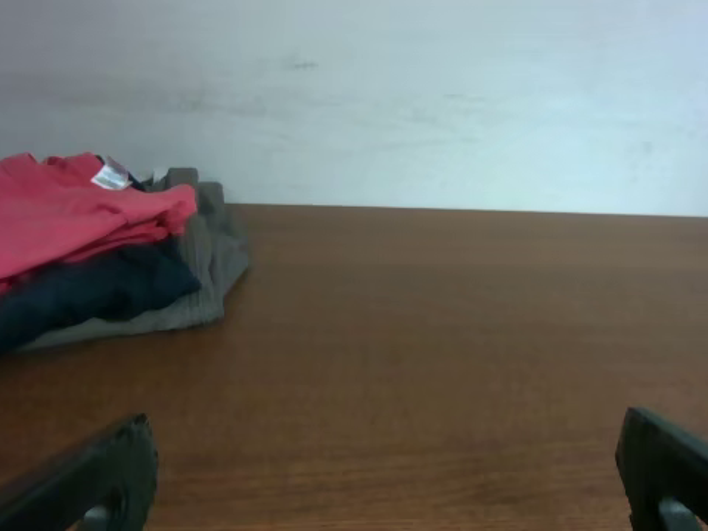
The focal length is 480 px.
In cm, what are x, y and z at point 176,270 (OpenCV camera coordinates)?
(-13.5, 0.4, 37.7)

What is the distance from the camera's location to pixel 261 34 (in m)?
0.53

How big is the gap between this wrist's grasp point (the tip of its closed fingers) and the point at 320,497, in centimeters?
20.2

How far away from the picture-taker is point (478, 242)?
55.3cm

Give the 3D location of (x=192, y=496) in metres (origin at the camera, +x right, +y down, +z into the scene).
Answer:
(-0.089, 0.128, 0.271)

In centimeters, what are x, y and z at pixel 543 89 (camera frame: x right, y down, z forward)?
(22.8, -21.2, 55.8)

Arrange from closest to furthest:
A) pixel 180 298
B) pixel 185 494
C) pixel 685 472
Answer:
pixel 685 472 < pixel 185 494 < pixel 180 298

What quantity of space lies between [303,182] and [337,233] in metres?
0.10

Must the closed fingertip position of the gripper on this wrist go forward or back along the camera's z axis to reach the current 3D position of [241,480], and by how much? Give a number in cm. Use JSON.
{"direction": "forward", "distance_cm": 18.5}

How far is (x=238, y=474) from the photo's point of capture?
0.931 feet

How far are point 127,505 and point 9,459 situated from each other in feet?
0.87

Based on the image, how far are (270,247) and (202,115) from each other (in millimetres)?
182

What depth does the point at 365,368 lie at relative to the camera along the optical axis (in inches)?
14.36

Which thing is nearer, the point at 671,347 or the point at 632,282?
the point at 671,347

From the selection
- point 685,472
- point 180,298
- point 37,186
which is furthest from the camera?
point 37,186

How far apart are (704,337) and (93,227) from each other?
1.697 feet

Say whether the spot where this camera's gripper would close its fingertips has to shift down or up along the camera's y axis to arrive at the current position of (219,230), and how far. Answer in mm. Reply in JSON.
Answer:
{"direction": "up", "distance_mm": 70}

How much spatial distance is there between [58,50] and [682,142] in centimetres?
75.2

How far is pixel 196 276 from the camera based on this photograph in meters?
0.41

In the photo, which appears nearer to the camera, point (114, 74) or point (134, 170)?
point (114, 74)

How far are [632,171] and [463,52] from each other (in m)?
0.28

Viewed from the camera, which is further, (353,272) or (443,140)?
(443,140)

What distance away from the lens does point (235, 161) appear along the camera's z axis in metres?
0.60

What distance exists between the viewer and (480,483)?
279 millimetres

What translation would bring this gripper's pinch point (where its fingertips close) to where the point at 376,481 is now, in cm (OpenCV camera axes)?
(0.7, 9.3, 18.5)

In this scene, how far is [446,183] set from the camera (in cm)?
61.4

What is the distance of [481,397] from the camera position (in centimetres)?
33.9
